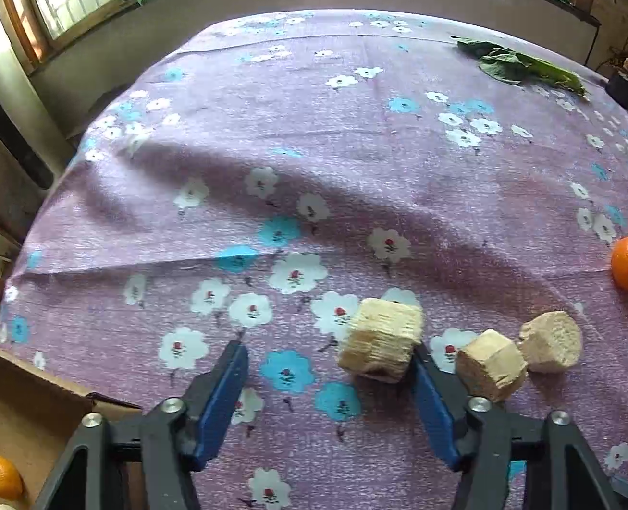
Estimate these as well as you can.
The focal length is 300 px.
Operator: Need depth of the spot at (447, 333) from the camera. I need it in mm. Digits only.
Robot: 120
Operator: Distance of the spot at (76, 340) relative to the spot at (255, 248)? I need it in mm. Digits only.
Robot: 132
Operator: Give me the range from the camera to the spot at (347, 118). I need it in mm. Digits only.
Robot: 201
Operator: In the actual world, the spot at (275, 337) is how far from the spot at (347, 118)? I need it in mm. Digits only.
Robot: 161
Operator: What depth does the camera see the spot at (528, 74) at? I need it in mm. Digits only.
Robot: 234
Operator: what is distance of the spot at (255, 248) to the camera
I need it in mm. Digits only.
Robot: 151
Operator: How far away does the spot at (76, 340) sit from the point where this was shot? I need it in mm. Digits only.
Robot: 135
